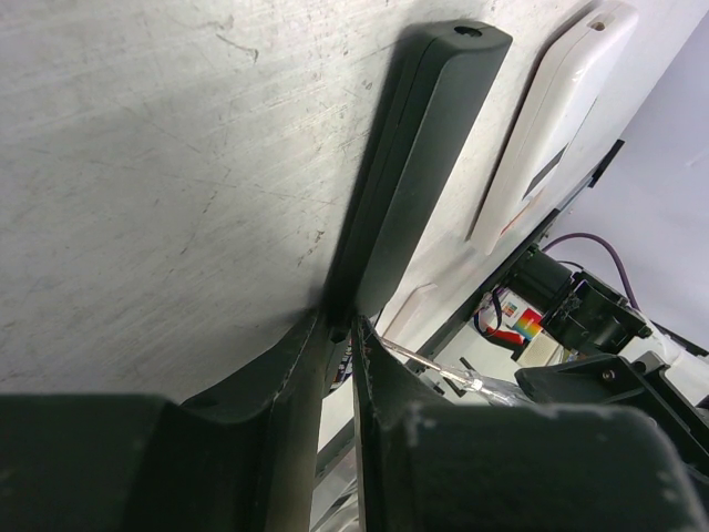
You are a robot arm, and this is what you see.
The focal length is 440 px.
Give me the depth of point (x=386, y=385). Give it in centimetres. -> about 8.5 cm
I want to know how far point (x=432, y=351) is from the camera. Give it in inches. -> about 18.6 in
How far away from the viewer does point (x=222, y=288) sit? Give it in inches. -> about 3.9 in
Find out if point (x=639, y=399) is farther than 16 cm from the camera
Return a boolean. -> true
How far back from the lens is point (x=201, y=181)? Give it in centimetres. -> about 7.5 cm
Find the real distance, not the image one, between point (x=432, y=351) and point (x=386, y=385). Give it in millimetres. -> about 402 mm
